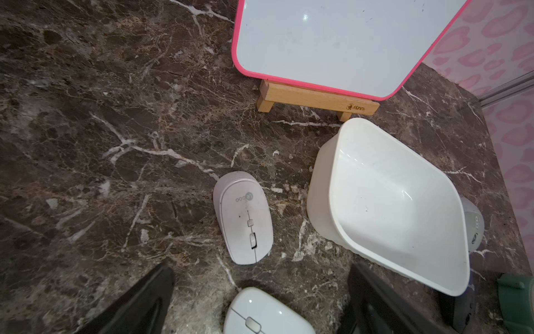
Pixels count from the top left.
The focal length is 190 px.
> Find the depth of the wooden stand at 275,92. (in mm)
about 227 mm
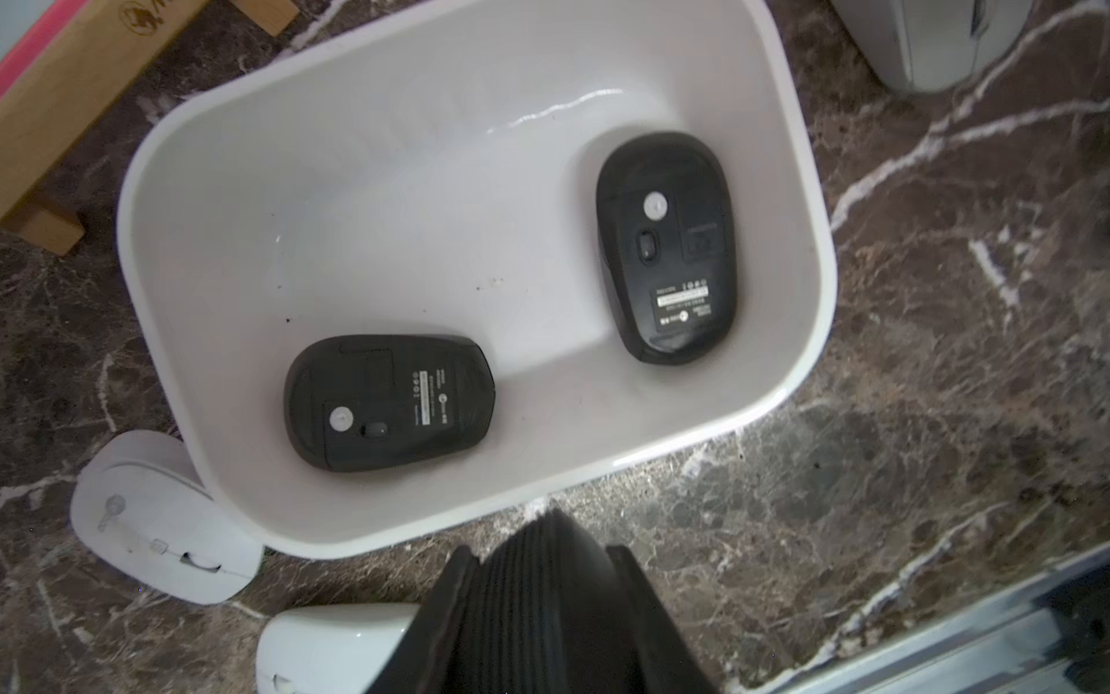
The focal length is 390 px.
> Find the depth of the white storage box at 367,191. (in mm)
about 197 mm
